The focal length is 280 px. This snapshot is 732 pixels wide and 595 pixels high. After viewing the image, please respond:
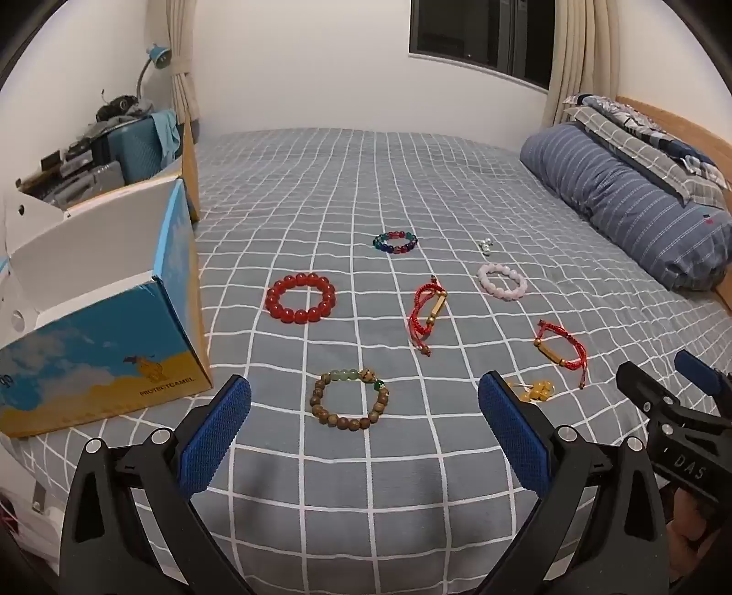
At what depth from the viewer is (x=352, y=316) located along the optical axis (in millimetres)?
278

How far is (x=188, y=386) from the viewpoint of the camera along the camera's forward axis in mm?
187

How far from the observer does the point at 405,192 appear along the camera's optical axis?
24.16 inches

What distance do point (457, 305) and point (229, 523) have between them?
0.289m

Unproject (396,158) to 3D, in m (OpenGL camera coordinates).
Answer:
(0.112, 0.478, -0.861)

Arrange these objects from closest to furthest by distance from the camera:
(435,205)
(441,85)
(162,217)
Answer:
(162,217)
(435,205)
(441,85)

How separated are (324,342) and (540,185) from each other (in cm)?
104.5

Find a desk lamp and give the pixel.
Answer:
(158, 57)

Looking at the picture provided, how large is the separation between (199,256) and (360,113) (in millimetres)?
1019

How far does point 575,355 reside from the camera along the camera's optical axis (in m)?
0.242

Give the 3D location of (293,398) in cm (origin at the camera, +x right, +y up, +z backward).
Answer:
(-5.4, -7.6, -20.3)

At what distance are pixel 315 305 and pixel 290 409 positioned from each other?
0.118m

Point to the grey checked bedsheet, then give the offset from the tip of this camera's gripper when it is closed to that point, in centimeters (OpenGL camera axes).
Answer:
(366, 183), offset (0.6, 31.9, -51.3)

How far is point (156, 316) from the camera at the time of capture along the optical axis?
14.0 cm

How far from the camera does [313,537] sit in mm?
125

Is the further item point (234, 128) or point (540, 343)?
point (234, 128)

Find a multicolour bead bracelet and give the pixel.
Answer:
[395,242]

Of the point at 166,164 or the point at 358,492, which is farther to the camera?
the point at 166,164

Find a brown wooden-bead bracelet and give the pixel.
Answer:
(350, 398)

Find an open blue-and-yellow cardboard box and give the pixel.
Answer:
(105, 338)

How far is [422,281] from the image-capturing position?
0.322 metres

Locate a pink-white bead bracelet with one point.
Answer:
(502, 281)

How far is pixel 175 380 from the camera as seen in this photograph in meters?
0.176
